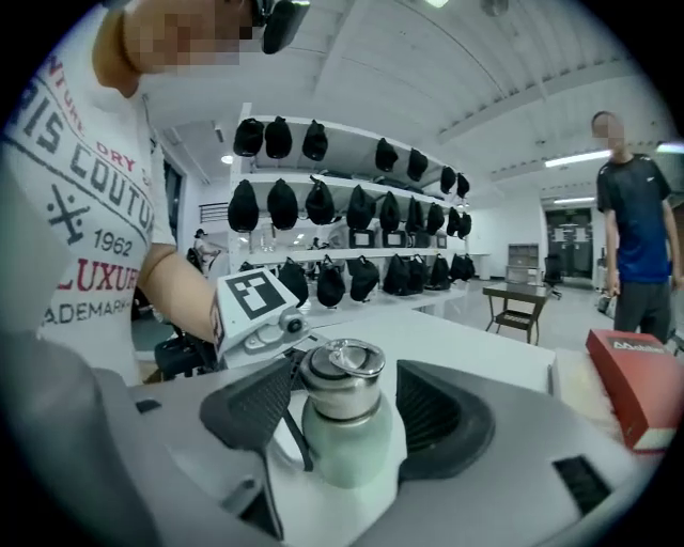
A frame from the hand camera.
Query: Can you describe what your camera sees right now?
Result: I see a bright indoor room with a white table in front of me and a pale green bottle with a metal top near my gripper's jaws. Behind it are white shelves lined with rows of black bags or covered objects. A person in a white printed T-shirt is close by on the left, and another in a dark and blue shirt stands on the right.
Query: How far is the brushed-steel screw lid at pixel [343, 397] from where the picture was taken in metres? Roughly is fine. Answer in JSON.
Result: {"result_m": 0.08}
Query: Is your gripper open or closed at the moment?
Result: My gripper is open, with a clear gap between its two dark jaws.
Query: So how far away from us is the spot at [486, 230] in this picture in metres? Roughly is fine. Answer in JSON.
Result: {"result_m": 3.36}
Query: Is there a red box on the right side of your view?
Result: Yes, there is.
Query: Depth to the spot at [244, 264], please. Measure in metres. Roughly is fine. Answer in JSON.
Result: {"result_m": 0.67}
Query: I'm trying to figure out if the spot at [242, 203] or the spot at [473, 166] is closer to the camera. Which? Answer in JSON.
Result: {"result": "spot at [242, 203]"}
